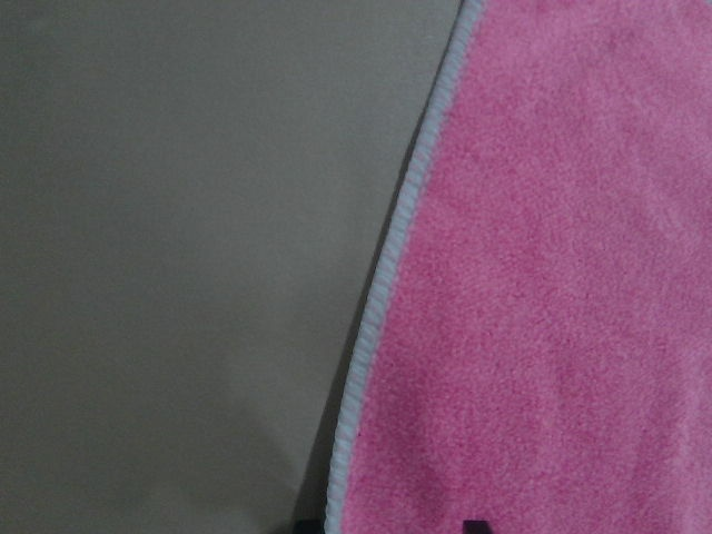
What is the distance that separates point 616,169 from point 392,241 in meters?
0.094

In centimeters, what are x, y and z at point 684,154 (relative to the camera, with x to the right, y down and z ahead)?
(12.9, -4.5, 20.1)

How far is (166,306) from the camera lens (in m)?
0.146

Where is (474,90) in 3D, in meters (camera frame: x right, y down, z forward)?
(0.040, -0.060, 0.173)

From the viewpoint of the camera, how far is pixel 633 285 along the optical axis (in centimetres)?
19.4

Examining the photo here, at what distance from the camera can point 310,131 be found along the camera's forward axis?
6.20 inches

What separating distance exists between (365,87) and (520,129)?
0.187 feet

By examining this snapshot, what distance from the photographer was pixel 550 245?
18.2 centimetres

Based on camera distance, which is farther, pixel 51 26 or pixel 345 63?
pixel 345 63

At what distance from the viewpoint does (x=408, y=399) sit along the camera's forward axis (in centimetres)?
16.5

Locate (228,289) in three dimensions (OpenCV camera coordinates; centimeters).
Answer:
(-3.7, 0.6, 15.1)

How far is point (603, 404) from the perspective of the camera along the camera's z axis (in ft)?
0.616

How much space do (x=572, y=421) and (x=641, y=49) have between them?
0.141 meters

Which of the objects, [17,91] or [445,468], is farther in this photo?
[445,468]

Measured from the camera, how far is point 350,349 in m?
0.162

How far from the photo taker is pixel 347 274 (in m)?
0.161

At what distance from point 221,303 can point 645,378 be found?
0.157 meters

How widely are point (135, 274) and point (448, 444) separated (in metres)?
0.110

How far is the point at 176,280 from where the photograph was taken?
0.146m

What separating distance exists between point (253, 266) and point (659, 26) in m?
0.179

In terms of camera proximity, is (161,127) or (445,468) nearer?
(161,127)
